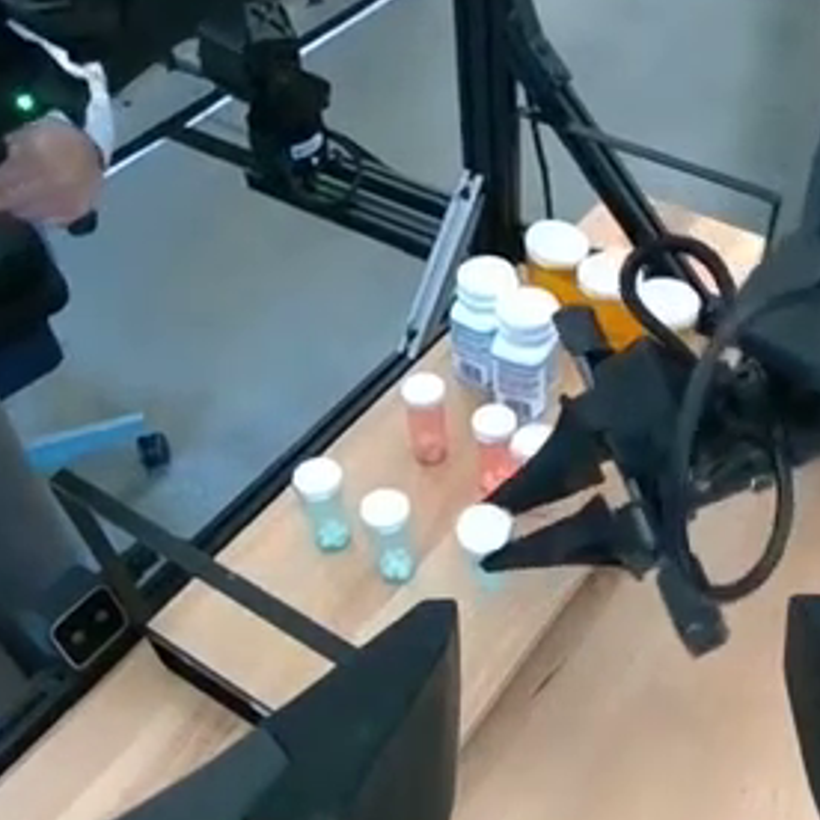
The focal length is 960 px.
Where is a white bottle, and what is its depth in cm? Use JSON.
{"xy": [482, 277], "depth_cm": 64.0}
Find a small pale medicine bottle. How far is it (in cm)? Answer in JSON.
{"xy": [384, 506], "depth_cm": 53.8}
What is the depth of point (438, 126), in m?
2.634
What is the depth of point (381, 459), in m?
0.645
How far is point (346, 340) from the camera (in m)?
2.037
